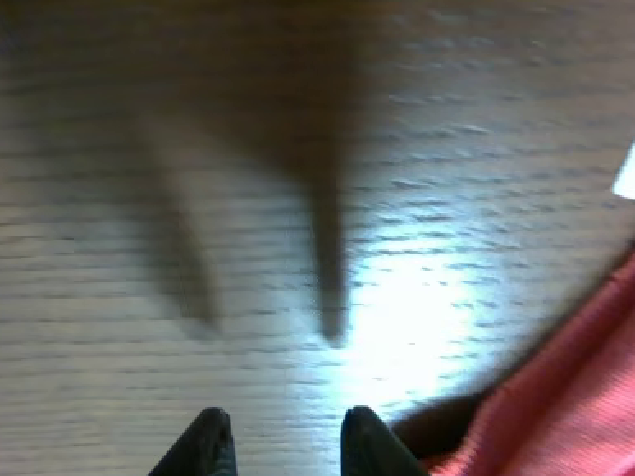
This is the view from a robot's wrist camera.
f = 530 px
how far away is pixel [483, 132] from pixel [279, 292]
Give it in cm.
Answer: 4.4cm
Could you figure out which of pixel [345, 352] and pixel [337, 148] is farther away?
Answer: pixel [345, 352]
how far apart pixel [102, 276] and pixel [0, 233]
Give it in cm.
Answer: 1.9cm
